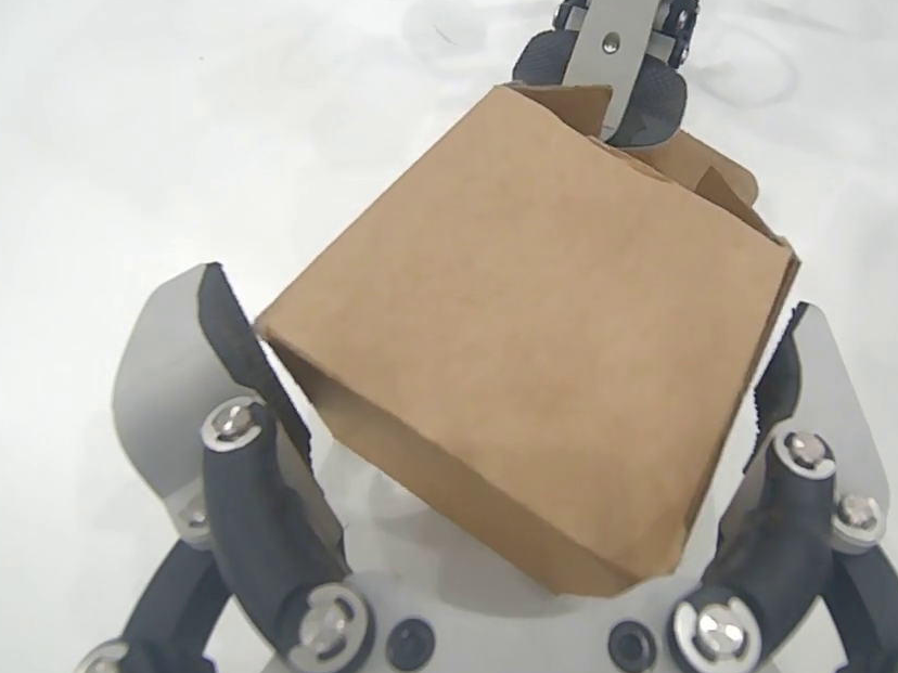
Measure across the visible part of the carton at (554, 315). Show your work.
Real span: about 8.4 cm
Endpoints: (383, 193), (727, 438)
Apparent span = sqrt((727 - 383)^2 + (438 - 193)^2) = 422 px
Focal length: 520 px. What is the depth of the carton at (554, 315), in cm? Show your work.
Depth = focal length * real span / apparent span = 520 * 8.4 / 422 = 10.4 cm
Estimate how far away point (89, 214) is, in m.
0.184
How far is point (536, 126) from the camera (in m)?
0.121
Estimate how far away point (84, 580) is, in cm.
12.9
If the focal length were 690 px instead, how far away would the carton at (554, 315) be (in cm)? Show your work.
Depth = focal length * real span / apparent span = 690 * 8.4 / 422 = 13.7 cm
